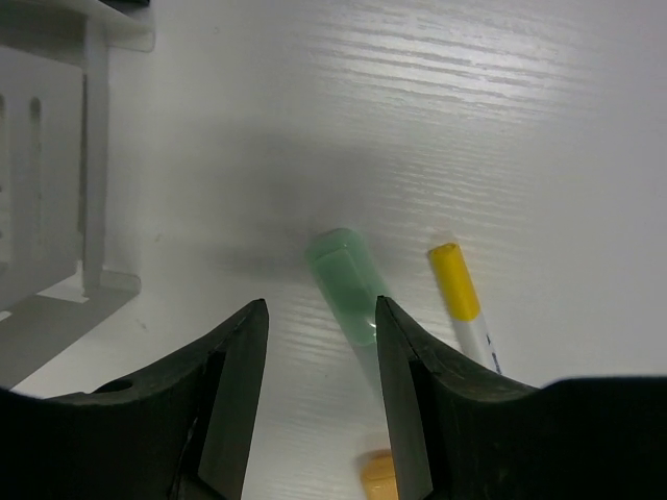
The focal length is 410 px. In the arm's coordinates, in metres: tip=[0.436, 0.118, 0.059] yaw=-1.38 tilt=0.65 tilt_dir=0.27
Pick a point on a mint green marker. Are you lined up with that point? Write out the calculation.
Mint green marker: pixel (350, 283)
Where the gripper would land, going straight down: (325, 290)
Offset right in the image ≈ 0.011 m
Offset up in the image ≈ 0.004 m
Image right, in the arm's axes = (cos(yaw), sin(yaw)) = (cos(-1.38), sin(-1.38)) = (0.190, -0.982)
Image up, in the arm's axes = (-sin(yaw), cos(yaw)) = (0.982, 0.190)
Move = offset right × image right + offset up × image up = 0.011 × (0.190, -0.982) + 0.004 × (0.982, 0.190) = (0.006, -0.010) m
Target = tip + move = (0.436, 0.118) + (0.006, -0.010) = (0.442, 0.108) m
Length of the move = √(0.006² + (-0.010)²) = 0.012 m
Lined up (within 0.02 m)? 0.012 < 0.02, so yes
